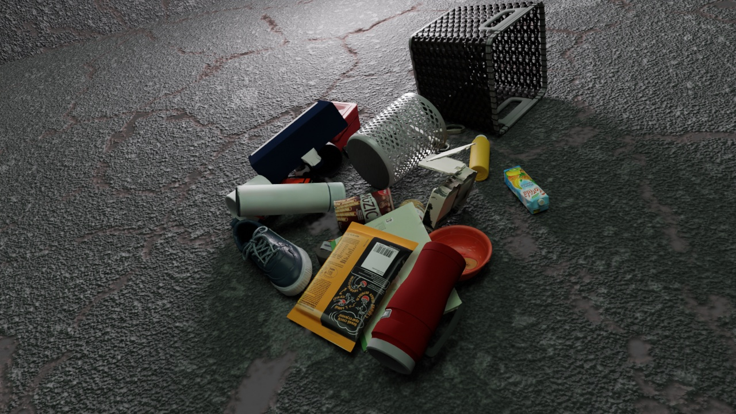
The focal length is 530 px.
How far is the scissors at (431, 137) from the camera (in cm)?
132.8
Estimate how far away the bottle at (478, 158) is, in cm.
120.0
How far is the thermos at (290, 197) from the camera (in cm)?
112.7
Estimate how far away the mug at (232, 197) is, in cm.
119.8
